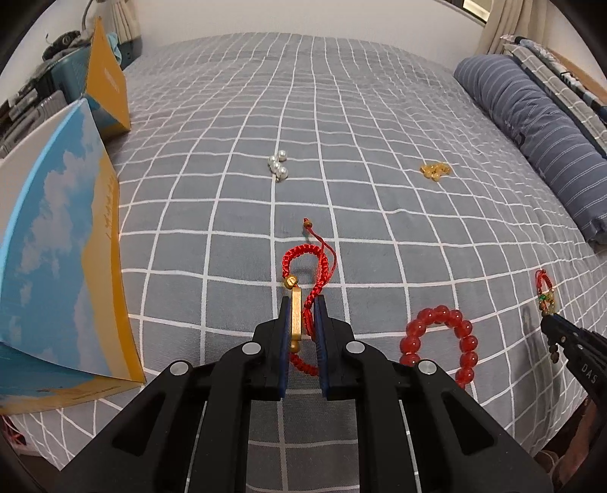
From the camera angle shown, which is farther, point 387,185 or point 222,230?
point 387,185

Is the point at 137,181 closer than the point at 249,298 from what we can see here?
No

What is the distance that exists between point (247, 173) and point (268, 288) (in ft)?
0.40

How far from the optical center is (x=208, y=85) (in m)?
0.41

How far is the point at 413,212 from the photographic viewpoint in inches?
8.15

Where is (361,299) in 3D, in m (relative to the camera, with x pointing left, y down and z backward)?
(-0.042, 0.035, -0.159)

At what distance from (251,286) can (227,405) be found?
110 mm

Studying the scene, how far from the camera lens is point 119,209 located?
18.4 centimetres

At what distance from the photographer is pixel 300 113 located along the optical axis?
315mm

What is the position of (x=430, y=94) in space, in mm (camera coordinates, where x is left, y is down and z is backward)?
(-400, -482, -525)

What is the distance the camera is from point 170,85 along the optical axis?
1.387 feet

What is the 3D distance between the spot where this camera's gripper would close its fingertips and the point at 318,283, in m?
0.02

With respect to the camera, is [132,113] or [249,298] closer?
[249,298]

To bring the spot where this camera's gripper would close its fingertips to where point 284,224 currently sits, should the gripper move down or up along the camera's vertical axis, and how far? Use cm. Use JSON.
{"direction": "up", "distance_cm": 5.5}

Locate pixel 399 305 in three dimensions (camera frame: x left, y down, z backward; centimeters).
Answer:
(-7.2, 4.1, -15.8)

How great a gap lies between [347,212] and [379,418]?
6.78 inches

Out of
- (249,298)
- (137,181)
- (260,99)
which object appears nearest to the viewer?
(249,298)

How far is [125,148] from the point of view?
0.826 ft

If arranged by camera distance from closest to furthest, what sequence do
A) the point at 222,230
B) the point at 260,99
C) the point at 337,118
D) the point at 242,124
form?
1. the point at 222,230
2. the point at 242,124
3. the point at 337,118
4. the point at 260,99

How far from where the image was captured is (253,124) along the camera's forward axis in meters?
0.28

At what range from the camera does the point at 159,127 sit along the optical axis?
286 millimetres

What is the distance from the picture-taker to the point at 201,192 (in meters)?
0.20

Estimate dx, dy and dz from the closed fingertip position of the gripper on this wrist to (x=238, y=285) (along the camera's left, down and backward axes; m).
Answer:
(0.044, -0.010, -0.025)

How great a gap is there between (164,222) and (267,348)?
0.510ft

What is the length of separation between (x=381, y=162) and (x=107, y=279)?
0.29m

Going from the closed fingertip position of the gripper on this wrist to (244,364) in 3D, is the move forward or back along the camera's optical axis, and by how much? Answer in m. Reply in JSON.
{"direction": "back", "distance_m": 0.064}

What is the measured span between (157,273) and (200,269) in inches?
1.43
